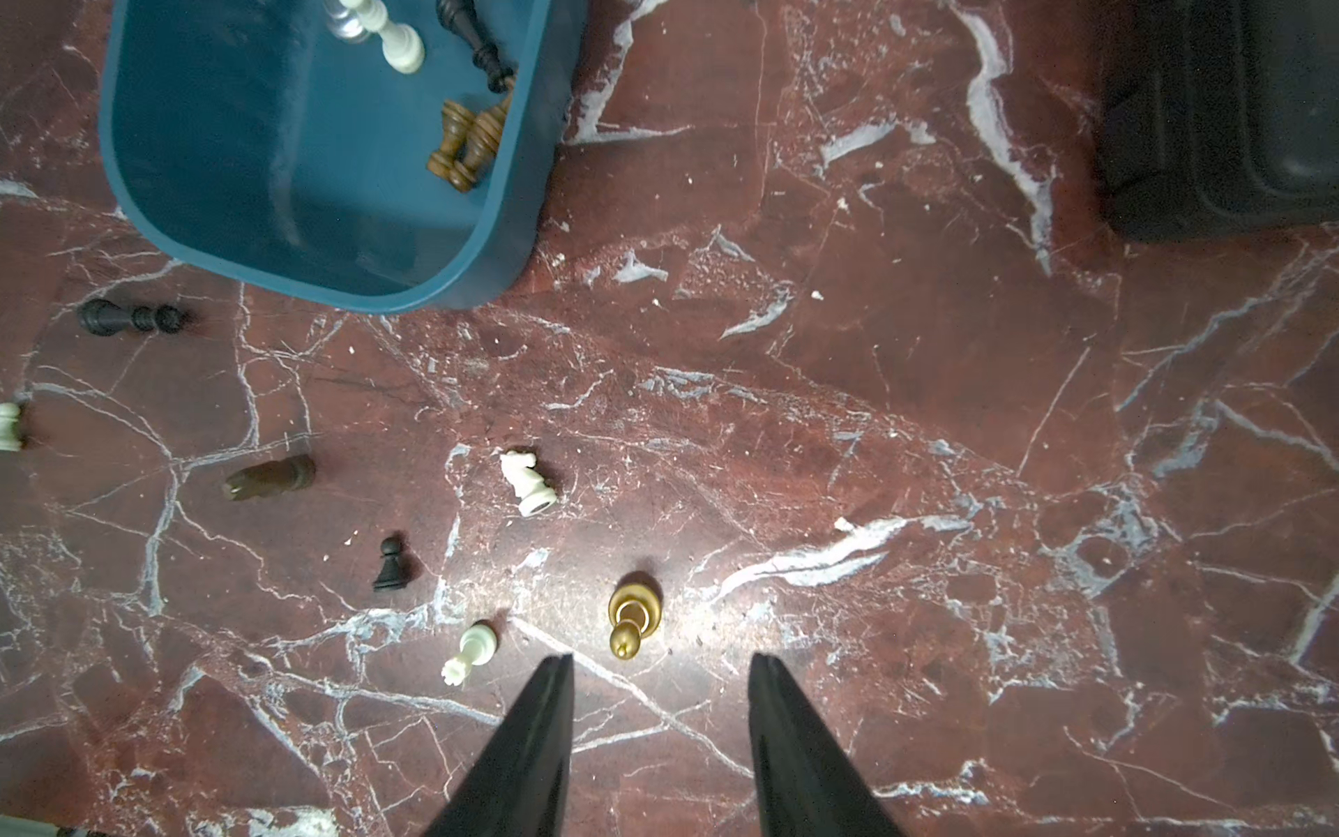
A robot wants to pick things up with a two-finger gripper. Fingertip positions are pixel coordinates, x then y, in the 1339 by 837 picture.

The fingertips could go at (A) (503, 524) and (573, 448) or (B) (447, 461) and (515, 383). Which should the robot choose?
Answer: A

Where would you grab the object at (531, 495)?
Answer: [[485, 518], [586, 453]]

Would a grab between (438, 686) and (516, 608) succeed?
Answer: Yes

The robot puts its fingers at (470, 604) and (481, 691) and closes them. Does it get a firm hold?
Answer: Yes

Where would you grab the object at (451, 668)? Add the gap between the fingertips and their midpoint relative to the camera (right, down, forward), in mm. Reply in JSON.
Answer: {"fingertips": [[450, 619], [501, 676]], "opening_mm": 37, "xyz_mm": [-91, 110, 235]}

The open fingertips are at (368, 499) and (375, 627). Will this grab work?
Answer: No

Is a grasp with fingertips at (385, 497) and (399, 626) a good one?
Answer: Yes

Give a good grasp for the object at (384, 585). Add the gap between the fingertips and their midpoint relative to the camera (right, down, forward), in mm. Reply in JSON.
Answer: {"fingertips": [[369, 552], [423, 585]], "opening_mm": 33, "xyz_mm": [-134, 75, 242]}

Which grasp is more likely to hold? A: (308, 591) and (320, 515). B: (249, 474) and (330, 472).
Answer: B

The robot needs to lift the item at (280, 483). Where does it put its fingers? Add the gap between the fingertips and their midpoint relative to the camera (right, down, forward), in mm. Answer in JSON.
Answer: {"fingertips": [[282, 513], [297, 437]], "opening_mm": 37, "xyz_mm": [-187, 30, 240]}

